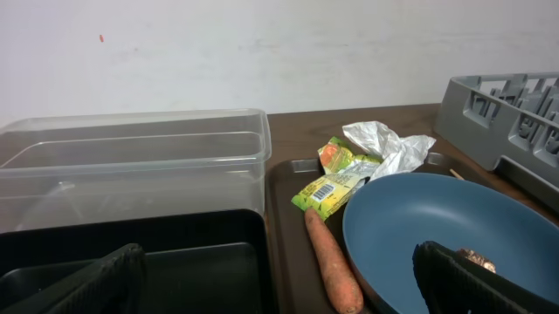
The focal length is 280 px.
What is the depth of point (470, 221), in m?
0.314
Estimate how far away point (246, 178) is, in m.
0.290
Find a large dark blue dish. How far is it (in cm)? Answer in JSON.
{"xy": [412, 208], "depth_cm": 33.2}
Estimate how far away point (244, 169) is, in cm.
28.3
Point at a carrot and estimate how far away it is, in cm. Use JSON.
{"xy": [341, 283], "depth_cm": 23.7}
